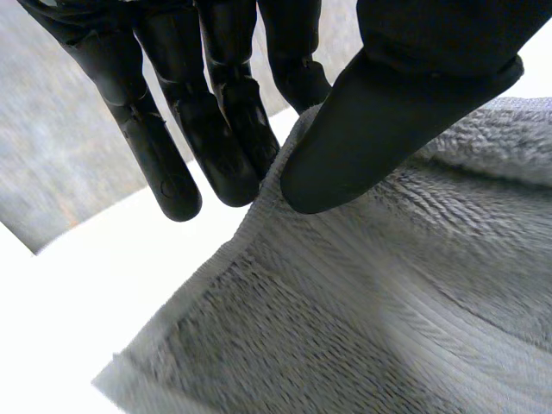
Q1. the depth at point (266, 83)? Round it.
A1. 0.66 m.

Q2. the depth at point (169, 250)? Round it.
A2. 0.42 m.

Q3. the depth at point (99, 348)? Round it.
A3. 0.33 m.

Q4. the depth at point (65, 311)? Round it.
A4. 0.39 m.

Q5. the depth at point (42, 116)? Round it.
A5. 0.55 m.

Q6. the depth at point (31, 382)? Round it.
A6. 0.32 m.

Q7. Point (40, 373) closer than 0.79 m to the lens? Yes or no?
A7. Yes.

